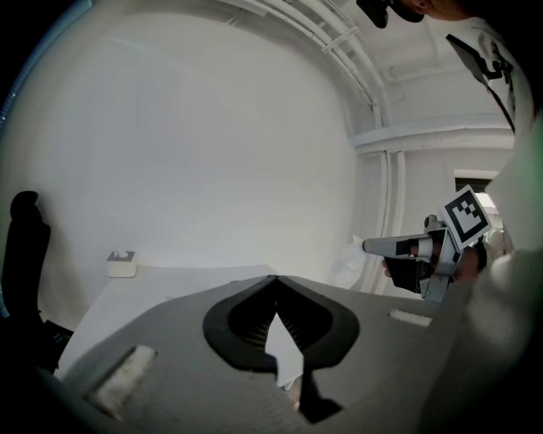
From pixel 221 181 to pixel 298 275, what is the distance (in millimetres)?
882

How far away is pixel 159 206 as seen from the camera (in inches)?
18.28

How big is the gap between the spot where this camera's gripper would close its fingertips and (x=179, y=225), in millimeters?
600

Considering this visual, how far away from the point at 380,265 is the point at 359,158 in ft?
4.302

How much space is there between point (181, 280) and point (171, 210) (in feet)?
1.026

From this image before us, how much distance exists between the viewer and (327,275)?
4.022 ft

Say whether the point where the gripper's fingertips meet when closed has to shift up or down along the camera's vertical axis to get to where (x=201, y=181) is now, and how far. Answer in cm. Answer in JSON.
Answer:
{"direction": "up", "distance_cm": 21.1}

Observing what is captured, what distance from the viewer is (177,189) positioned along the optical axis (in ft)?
1.641

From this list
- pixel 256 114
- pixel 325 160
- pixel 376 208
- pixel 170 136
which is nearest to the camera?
pixel 170 136

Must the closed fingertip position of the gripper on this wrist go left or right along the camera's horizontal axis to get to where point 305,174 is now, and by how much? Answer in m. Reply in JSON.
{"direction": "right", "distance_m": 0.240}

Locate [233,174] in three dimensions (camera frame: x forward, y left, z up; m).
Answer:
(0.632, 0.198, 0.212)

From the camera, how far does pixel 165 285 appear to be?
37.8 cm

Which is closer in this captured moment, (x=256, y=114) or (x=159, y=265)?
(x=159, y=265)

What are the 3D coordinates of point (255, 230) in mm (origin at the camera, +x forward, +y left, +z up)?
(732, 94, -88)

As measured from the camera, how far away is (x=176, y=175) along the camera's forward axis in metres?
0.488

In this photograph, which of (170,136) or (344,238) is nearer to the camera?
(170,136)

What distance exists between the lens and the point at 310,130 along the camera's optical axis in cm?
88.4

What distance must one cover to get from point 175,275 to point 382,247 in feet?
2.302

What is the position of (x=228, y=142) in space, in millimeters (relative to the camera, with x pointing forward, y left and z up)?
(595, 225, 376)

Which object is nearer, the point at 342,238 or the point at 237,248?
the point at 237,248

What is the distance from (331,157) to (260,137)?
0.715 meters

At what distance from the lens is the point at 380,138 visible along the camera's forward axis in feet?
3.061

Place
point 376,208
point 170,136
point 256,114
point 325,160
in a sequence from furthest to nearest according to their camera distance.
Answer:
point 376,208
point 325,160
point 256,114
point 170,136

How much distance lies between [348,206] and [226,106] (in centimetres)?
140.2

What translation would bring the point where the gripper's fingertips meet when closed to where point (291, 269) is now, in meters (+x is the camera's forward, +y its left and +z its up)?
(0.812, -0.140, -0.367)

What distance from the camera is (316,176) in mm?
961

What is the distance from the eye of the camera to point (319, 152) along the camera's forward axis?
0.953 m
